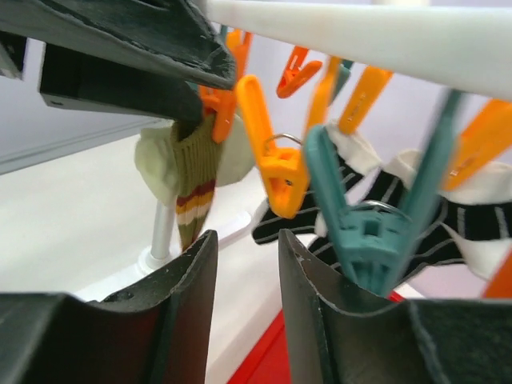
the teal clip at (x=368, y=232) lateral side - Right
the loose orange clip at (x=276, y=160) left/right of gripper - Right
